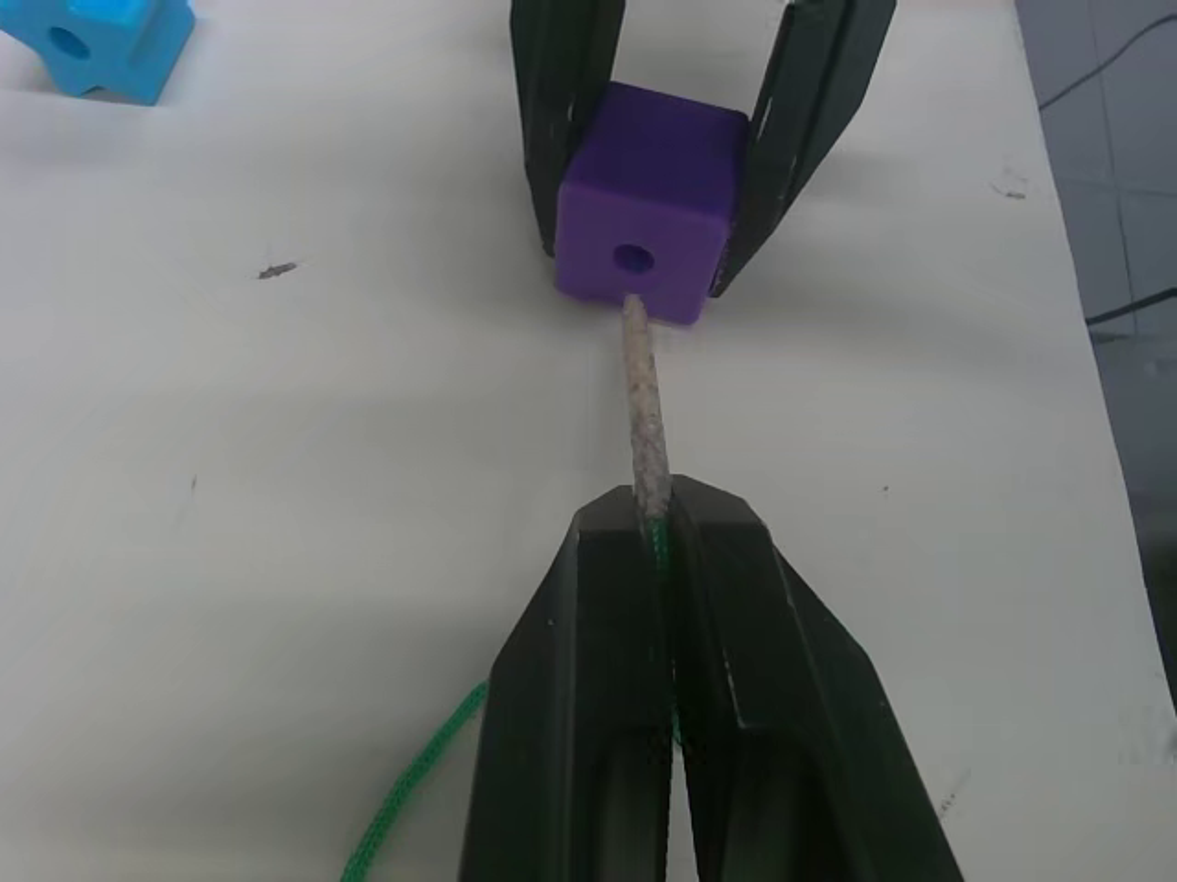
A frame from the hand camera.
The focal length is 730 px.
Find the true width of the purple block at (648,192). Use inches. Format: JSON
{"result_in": 1.1}

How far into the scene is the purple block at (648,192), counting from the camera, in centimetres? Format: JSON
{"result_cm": 12.0}

